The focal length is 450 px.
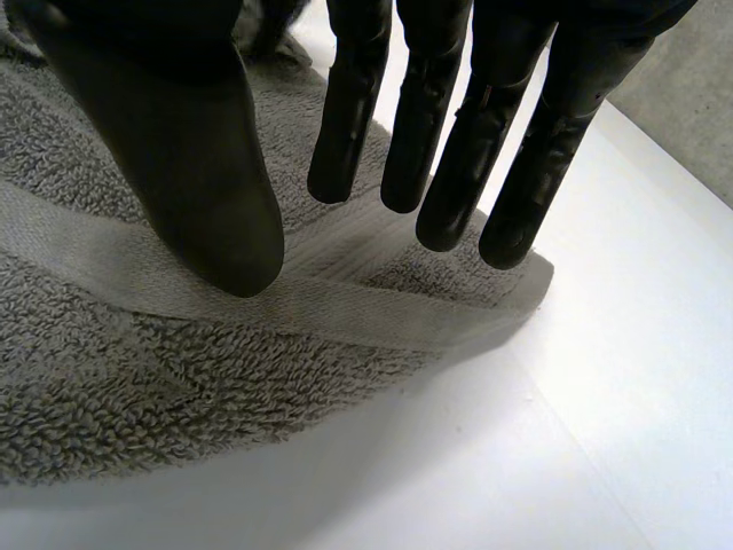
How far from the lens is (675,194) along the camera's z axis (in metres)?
0.503

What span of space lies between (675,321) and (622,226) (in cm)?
10.5

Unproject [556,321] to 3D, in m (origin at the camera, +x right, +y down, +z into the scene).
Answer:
(0.103, 0.027, 0.239)

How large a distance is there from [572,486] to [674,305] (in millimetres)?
198

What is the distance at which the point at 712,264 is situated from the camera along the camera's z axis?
41.2 cm

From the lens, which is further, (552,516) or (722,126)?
(722,126)

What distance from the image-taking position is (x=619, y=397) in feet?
0.735

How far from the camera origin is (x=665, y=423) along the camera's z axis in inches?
8.91

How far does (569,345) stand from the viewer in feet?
0.763

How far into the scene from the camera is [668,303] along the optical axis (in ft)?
1.025

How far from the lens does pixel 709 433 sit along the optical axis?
0.235 meters

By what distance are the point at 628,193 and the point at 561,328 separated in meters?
0.270

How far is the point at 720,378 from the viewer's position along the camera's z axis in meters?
0.275

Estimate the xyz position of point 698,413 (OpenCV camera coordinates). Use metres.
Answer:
(0.182, 0.077, 0.242)

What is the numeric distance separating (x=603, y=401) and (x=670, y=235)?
274 mm

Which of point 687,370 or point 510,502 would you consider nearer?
point 510,502

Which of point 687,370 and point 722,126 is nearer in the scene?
point 687,370
